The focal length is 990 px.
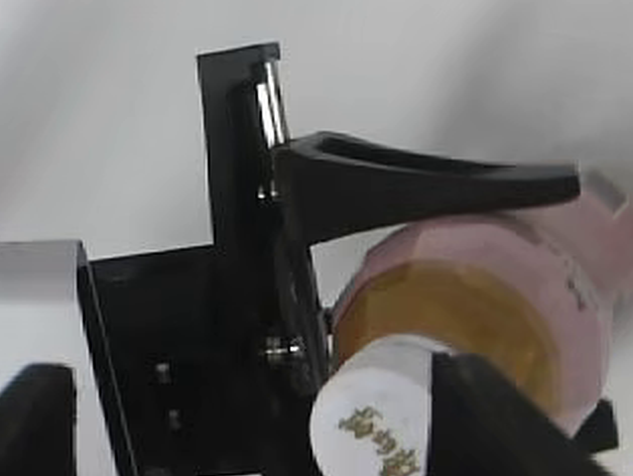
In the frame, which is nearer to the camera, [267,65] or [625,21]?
[267,65]

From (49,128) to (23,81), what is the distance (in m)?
0.03

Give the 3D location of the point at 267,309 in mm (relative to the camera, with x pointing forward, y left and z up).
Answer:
(247, 12, -18)

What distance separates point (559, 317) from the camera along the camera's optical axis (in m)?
0.22

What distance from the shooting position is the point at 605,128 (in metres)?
0.38

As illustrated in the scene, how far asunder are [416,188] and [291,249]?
34mm

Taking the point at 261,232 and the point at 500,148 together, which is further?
the point at 500,148

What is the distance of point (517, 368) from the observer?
0.20m

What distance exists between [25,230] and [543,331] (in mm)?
346

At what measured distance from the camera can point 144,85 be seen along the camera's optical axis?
18.31 inches

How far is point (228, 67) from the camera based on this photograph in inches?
9.87

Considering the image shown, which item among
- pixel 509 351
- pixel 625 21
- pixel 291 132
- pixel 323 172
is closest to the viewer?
pixel 509 351

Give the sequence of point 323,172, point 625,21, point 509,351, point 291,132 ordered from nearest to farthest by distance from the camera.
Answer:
point 509,351 < point 323,172 < point 625,21 < point 291,132

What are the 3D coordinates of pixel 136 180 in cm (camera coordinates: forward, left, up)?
(46.6, 8.6, 2.7)

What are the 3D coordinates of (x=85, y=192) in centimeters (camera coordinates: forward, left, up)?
(47.9, 11.3, 2.2)

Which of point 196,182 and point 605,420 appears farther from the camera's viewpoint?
point 196,182

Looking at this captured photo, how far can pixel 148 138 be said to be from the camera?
1.520 feet

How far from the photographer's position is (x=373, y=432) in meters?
0.18

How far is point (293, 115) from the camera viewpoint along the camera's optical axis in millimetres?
430

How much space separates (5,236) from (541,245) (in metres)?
0.34

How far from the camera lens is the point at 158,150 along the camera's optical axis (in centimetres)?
46.1

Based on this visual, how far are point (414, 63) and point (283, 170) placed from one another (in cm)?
17.8

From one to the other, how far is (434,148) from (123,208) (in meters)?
0.16
